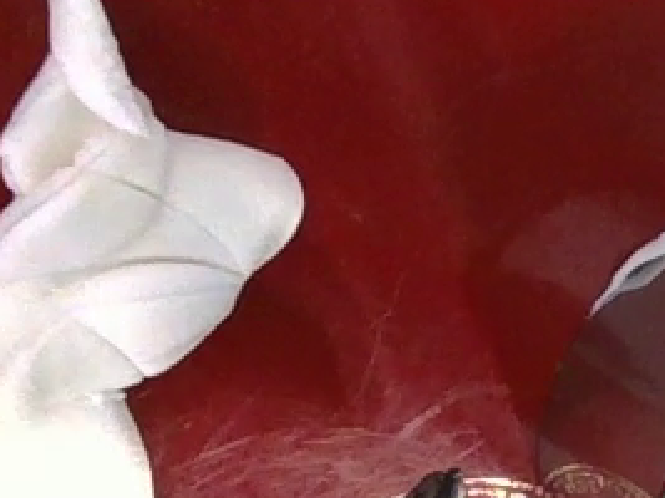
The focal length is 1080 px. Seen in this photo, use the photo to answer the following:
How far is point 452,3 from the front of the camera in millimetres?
144

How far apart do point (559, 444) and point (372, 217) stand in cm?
4.8

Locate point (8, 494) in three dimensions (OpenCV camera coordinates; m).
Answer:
(-0.037, 0.029, 0.134)

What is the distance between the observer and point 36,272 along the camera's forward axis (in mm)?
125

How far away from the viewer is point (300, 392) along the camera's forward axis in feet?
0.505

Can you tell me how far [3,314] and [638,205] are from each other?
0.299 feet

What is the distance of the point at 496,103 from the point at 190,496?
6.9cm

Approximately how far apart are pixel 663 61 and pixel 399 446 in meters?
0.070

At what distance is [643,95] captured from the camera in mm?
158

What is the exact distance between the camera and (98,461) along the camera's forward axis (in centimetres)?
13.9

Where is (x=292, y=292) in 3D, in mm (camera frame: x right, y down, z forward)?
(-5, 6, 149)

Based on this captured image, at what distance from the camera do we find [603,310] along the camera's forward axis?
0.165m

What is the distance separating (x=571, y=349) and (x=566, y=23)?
50 mm

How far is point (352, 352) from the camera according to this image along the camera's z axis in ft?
0.508

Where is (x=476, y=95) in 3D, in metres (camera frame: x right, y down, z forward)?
(0.020, -0.021, 0.150)

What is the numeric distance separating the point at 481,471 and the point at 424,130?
0.185 ft

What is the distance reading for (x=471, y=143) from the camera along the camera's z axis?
0.151 m

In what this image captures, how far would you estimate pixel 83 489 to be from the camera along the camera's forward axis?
0.139 m
